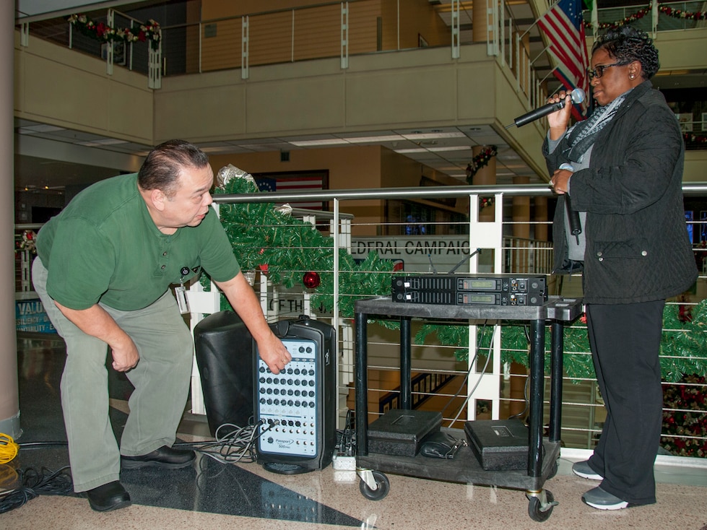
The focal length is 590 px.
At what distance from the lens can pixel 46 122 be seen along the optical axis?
8.34 m

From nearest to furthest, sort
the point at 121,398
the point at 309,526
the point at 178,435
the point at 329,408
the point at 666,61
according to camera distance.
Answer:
the point at 309,526, the point at 329,408, the point at 178,435, the point at 121,398, the point at 666,61

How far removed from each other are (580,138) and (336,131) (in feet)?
25.5

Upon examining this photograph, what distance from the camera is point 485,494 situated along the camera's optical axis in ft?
6.65

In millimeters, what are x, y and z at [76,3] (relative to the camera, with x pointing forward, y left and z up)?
(4283, 1990, 1874)

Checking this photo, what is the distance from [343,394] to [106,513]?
2.47 metres

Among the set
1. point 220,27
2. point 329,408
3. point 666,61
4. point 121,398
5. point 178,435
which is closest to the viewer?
point 329,408

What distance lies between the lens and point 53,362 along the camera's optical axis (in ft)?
14.5

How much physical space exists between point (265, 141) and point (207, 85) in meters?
1.31

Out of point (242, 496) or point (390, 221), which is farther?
point (390, 221)

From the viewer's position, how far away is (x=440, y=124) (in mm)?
8742

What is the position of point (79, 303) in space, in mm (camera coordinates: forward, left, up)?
(1782, 817, -115)

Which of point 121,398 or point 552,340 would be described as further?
point 121,398

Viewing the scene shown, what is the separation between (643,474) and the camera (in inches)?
70.8

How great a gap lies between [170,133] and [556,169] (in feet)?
30.1

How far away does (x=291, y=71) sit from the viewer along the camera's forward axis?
9460mm

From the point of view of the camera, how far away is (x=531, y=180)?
17870 mm

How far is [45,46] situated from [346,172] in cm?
519

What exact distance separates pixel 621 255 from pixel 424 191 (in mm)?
797

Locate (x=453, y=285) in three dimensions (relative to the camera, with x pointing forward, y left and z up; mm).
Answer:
(1855, -311, -64)

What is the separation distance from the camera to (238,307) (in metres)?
2.17

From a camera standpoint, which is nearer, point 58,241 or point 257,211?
point 58,241

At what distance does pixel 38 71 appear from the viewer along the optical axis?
323 inches
